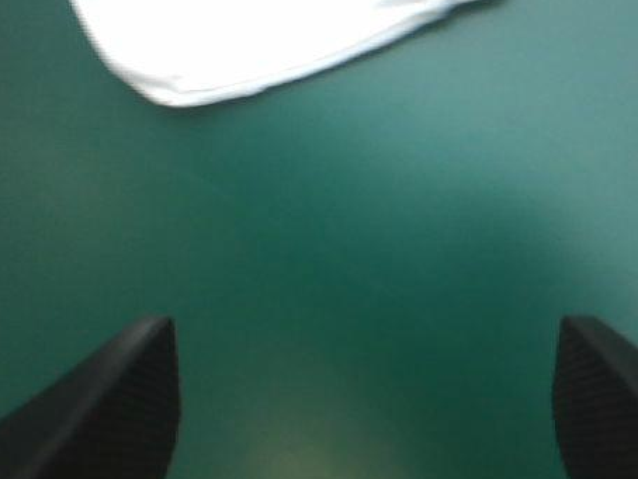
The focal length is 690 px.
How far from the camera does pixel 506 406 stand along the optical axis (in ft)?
0.810

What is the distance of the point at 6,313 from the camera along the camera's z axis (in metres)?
0.305

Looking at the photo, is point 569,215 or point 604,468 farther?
point 569,215

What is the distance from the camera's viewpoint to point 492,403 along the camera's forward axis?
9.77 inches

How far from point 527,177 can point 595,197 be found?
0.077 feet

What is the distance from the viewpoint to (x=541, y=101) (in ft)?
0.779

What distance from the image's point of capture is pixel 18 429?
8.6 centimetres

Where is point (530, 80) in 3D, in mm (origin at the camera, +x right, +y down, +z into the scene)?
(75, -56, 238)

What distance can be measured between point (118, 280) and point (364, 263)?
10.3 centimetres

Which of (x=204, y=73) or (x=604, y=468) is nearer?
(x=604, y=468)

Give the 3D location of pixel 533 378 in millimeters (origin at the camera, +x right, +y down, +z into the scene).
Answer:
(75, 48, 244)

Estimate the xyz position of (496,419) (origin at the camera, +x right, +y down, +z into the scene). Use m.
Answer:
(0.063, 0.063, 0.248)

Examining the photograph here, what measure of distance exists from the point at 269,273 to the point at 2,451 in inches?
7.53

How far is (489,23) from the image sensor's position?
24.2cm

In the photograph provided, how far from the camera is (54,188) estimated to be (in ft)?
0.974

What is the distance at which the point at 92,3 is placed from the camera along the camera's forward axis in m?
0.285

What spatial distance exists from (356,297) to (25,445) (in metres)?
0.185

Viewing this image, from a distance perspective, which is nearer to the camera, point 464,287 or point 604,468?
point 604,468

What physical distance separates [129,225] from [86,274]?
2.8 centimetres

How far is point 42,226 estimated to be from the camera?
29.9 cm

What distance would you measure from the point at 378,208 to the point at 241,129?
64 millimetres
